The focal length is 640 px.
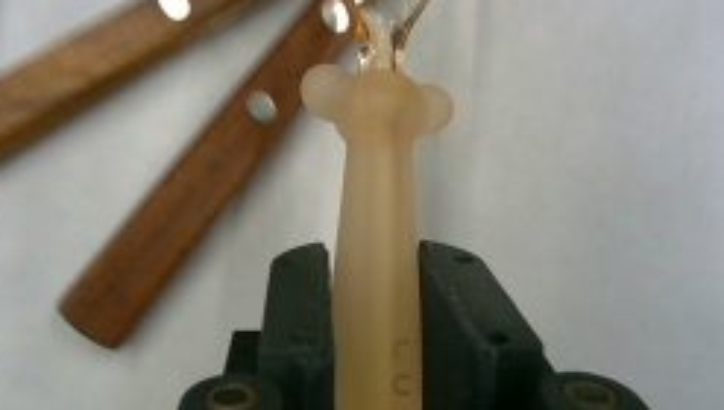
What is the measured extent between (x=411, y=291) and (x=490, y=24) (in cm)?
9.3

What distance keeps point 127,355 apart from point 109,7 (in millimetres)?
86

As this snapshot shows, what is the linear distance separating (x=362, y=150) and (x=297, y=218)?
5.9cm

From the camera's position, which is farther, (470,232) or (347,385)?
(470,232)

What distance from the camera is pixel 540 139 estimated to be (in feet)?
0.51

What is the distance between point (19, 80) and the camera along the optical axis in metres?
0.14

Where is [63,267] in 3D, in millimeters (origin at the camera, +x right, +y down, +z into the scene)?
(-69, 14, 141)

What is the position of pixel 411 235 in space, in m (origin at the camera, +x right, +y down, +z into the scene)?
(0.007, 0.005, 0.093)

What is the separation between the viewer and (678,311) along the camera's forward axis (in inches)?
5.75

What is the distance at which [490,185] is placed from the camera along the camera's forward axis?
151 millimetres

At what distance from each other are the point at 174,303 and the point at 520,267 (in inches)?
3.11

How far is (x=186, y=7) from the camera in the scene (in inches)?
5.77

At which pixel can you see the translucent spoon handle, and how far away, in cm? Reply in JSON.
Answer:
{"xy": [373, 341], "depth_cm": 8.8}

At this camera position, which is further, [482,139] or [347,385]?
[482,139]

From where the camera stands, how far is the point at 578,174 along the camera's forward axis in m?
0.15

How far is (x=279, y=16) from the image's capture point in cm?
16.0

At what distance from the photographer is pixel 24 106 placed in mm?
140
